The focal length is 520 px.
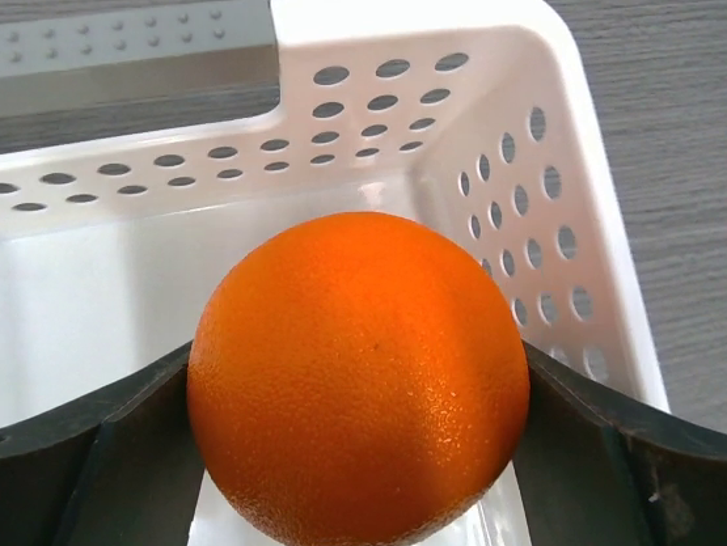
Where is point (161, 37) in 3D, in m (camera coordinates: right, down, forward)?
(-0.041, -0.048, 0.105)

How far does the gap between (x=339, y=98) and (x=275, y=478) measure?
0.301 ft

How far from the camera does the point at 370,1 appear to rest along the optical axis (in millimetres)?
111

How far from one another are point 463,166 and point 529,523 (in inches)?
4.14

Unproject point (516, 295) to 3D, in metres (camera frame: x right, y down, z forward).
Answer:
(0.046, 0.007, 0.154)

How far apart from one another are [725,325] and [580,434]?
16.5 cm

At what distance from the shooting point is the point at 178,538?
0.374ft

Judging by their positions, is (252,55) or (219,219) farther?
(219,219)

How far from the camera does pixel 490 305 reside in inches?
4.19

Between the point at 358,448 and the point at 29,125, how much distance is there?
16.5 centimetres

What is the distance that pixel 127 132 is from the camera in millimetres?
181

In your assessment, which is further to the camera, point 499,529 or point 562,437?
point 499,529

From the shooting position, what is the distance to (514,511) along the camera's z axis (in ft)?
0.575

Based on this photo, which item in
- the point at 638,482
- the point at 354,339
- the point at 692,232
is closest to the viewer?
the point at 638,482

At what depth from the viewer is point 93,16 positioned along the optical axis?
0.102m

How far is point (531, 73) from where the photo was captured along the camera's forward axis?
0.407 ft

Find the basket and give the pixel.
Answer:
[570,163]

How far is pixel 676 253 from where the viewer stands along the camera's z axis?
8.40 inches
